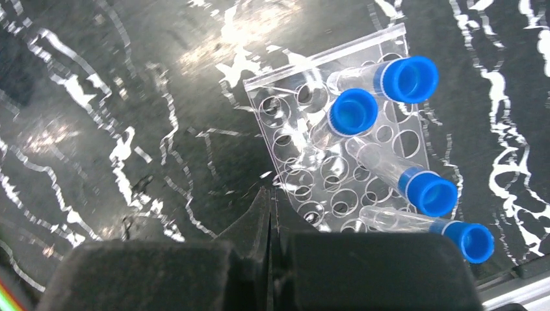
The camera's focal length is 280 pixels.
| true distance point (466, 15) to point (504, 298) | 8 inches |
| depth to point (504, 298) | 9 inches |
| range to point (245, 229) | 4 inches |
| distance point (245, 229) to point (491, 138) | 7 inches |
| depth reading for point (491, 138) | 7 inches |
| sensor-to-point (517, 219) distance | 8 inches |
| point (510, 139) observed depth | 7 inches |
